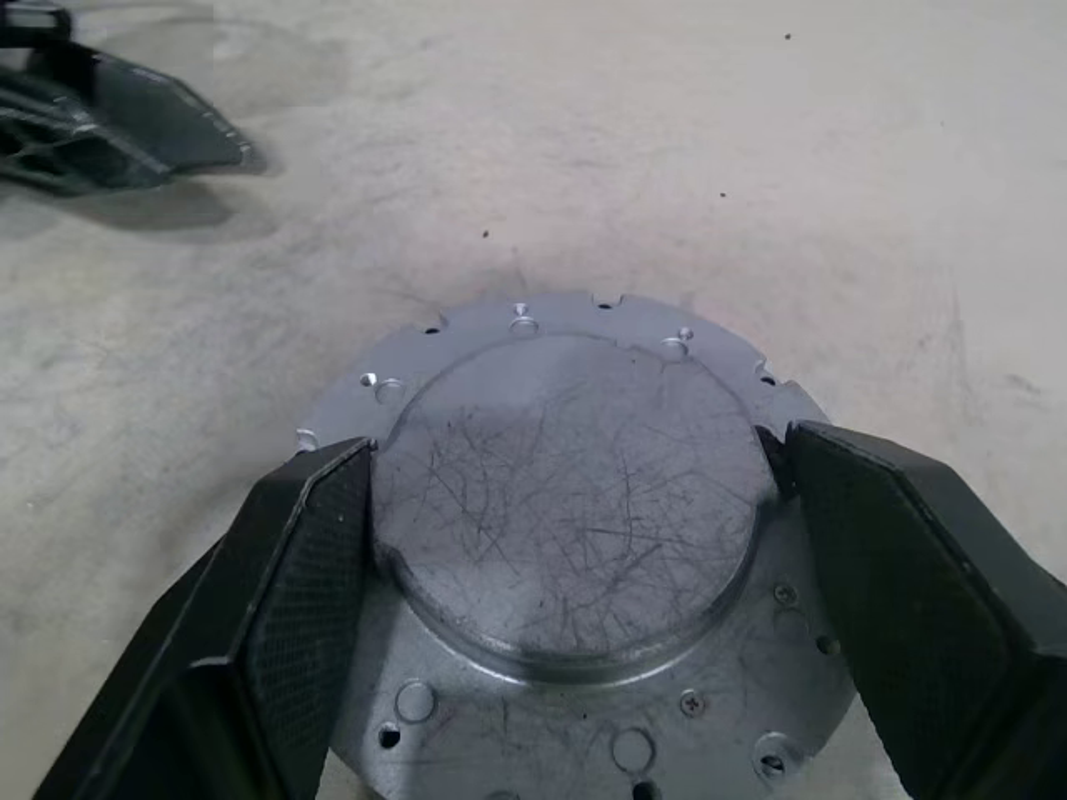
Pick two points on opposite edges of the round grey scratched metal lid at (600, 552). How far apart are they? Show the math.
True size ≈ 6.3 cm
Edges: (368, 578), (802, 530)
Apparent size = sqrt((802 - 368)^2 + (578 - 530)^2) = 437 px
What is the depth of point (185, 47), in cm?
26.7
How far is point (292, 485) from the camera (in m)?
0.076
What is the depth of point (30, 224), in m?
0.199
